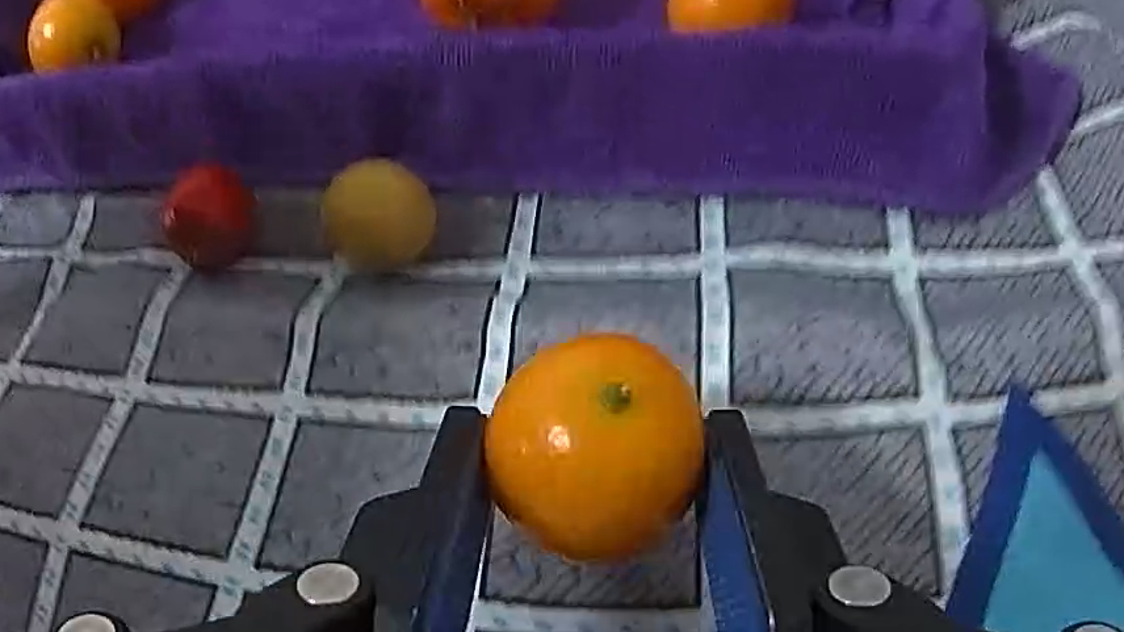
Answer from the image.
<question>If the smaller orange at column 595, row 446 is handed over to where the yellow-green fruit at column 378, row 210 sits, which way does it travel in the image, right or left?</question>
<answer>left</answer>
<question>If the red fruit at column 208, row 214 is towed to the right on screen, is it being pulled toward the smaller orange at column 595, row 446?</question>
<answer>yes</answer>
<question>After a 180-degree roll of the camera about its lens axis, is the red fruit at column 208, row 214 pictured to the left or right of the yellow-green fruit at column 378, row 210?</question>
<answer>right</answer>
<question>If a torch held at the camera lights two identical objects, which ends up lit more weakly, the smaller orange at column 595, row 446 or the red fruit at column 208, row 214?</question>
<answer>the red fruit</answer>
